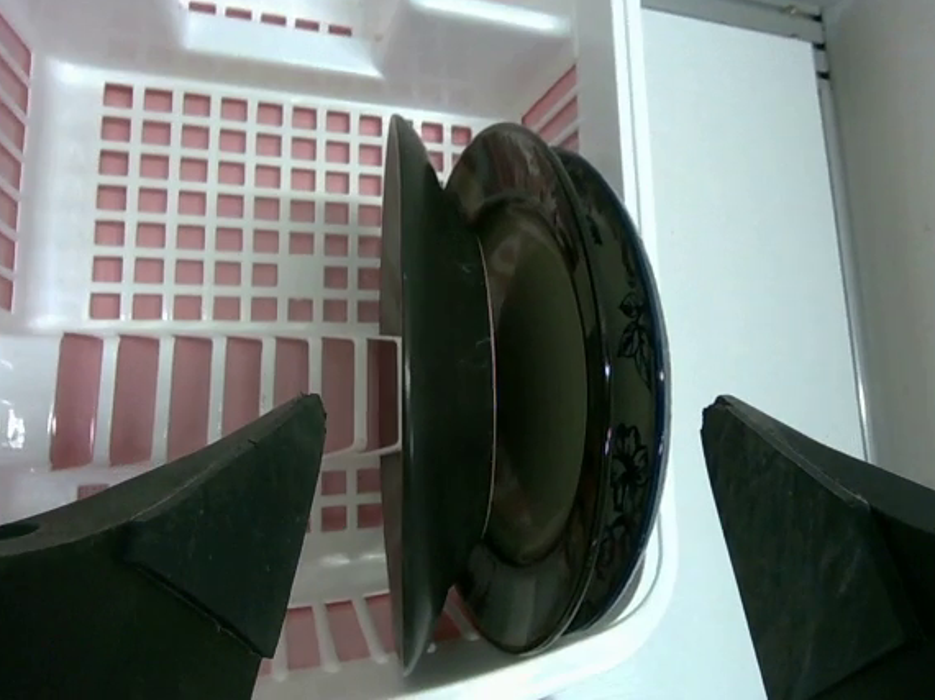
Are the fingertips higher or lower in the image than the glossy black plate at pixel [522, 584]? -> higher
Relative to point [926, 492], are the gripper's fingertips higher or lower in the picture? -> higher
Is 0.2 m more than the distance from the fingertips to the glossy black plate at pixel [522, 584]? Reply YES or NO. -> YES
